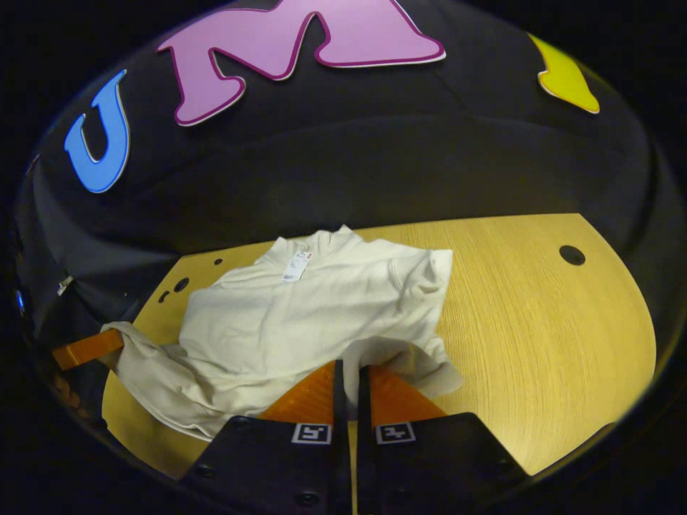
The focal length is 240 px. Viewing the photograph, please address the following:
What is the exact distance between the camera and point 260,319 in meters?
0.315

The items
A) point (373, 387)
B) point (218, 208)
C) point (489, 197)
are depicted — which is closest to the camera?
point (373, 387)

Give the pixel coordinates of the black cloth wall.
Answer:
(347,164)

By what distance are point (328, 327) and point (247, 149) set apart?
0.310m

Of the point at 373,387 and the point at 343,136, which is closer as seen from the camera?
the point at 373,387

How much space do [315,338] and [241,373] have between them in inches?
4.61

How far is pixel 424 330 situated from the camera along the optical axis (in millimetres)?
230

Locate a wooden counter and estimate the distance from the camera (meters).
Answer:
[533, 322], 0.208 meters

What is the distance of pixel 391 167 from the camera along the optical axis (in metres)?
0.320

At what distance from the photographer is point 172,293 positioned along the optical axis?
462 mm

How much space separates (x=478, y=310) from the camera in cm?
25.4

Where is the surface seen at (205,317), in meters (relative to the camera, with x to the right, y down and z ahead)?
(-0.237, 0.116, 0.333)

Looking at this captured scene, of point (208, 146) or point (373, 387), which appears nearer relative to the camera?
point (373, 387)

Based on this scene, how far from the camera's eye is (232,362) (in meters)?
0.258

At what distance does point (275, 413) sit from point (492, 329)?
260 mm

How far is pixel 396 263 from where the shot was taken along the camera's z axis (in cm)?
34.1

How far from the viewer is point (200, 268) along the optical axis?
512 millimetres

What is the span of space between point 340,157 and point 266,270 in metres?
0.262

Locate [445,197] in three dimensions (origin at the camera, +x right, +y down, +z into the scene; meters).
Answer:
(0.177, -0.120, 0.363)

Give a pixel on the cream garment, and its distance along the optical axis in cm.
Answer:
[311,307], 31.3 cm
